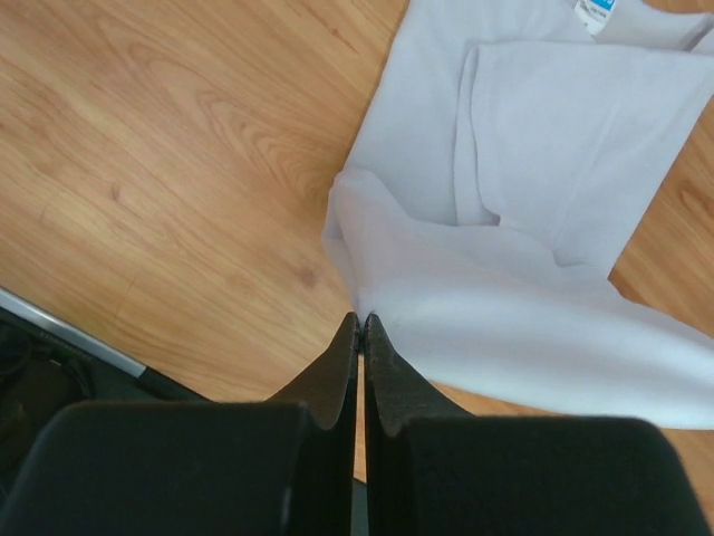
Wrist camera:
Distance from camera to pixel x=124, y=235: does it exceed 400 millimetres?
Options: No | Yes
No
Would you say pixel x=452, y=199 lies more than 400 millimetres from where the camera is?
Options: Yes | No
No
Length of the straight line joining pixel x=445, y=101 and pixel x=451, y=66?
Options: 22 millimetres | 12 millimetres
22 millimetres
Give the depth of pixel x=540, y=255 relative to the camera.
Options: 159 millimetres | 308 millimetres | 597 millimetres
308 millimetres
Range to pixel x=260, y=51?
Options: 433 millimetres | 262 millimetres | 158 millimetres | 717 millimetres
262 millimetres
